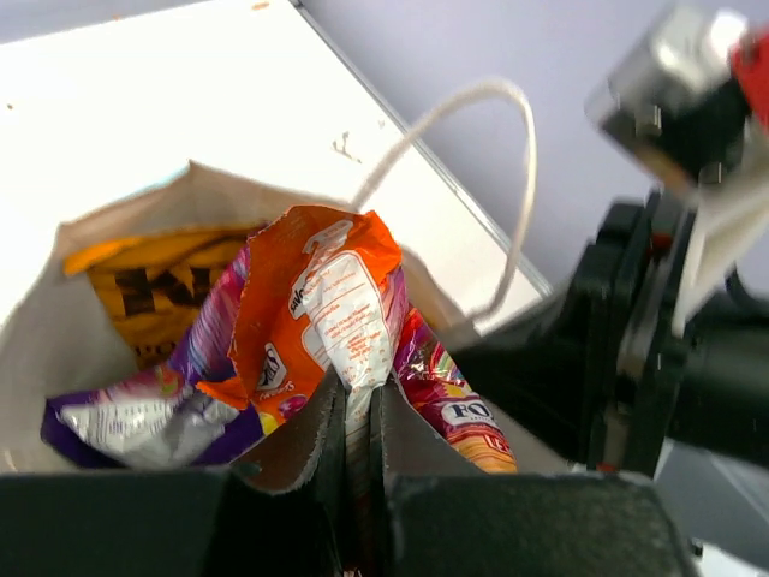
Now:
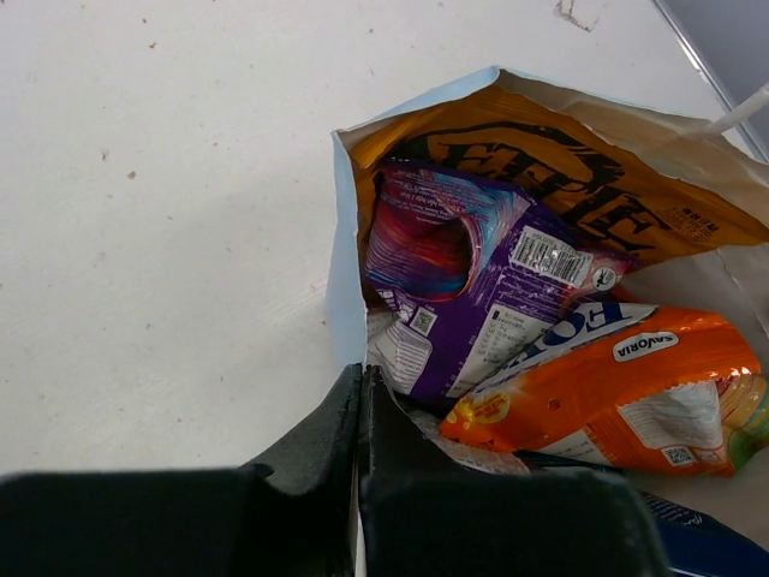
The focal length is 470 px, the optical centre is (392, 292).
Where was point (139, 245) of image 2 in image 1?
out of view
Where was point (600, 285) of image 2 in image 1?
hidden
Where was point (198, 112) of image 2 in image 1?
out of view
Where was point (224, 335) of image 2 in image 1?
out of view
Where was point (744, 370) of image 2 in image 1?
hidden
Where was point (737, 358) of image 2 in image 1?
hidden
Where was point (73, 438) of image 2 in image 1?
out of view
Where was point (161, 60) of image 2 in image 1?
out of view
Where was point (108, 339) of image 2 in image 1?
out of view
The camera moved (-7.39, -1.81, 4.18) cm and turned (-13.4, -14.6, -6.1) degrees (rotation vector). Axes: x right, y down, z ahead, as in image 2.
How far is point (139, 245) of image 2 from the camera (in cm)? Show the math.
Same point in image 1: out of view, so can't triangulate
Depth ≈ 37.2 cm
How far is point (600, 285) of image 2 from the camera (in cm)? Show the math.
Same point in image 1: hidden, so can't triangulate
Depth ≈ 22.2 cm
